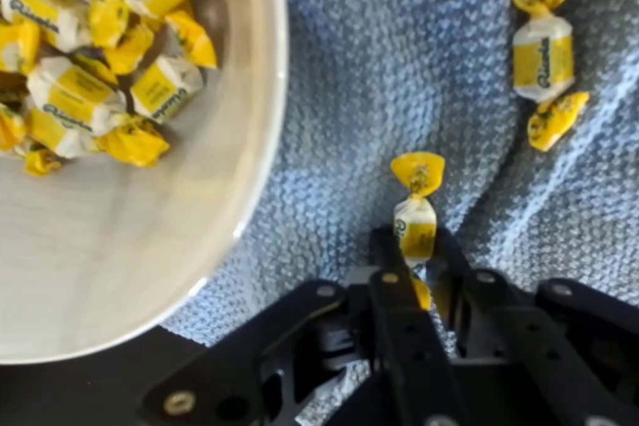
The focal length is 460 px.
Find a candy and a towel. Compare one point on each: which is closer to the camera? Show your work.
Candy: pixel (171, 81), depth ≈ 13.4 cm
Towel: pixel (599, 213), depth ≈ 17.1 cm
Comparison: 13.4 < 17.1
Closer to the camera: candy
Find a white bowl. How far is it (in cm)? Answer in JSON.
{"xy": [77, 250], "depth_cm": 14.0}
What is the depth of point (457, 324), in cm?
13.5
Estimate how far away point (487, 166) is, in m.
0.159
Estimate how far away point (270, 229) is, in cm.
14.9
